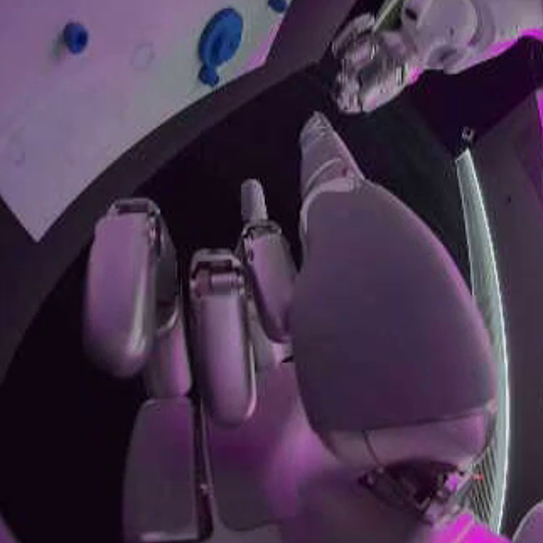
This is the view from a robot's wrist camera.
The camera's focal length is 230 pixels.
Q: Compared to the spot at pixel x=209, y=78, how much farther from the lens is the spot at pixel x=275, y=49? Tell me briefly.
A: About 4.6 in.
